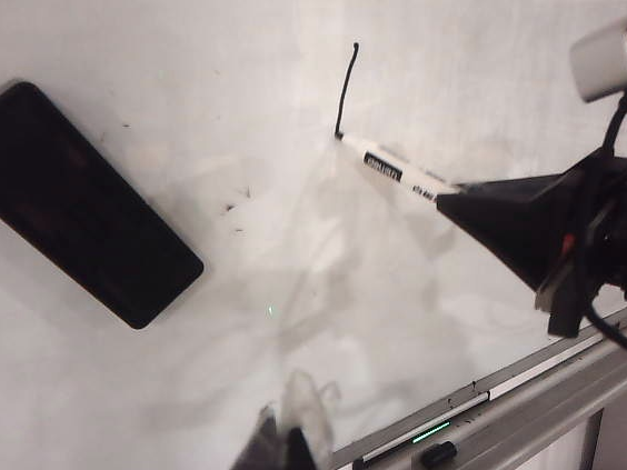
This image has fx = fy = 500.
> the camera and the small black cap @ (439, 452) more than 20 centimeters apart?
Yes.
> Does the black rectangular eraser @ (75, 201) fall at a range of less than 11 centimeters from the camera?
No.
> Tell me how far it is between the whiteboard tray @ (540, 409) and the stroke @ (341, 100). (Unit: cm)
It comes to 41.2 centimeters.
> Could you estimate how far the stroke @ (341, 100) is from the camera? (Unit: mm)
That's 324 millimeters.
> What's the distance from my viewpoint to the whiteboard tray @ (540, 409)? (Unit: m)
Roughly 0.535 meters.
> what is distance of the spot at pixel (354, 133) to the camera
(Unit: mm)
That's 336 millimeters.
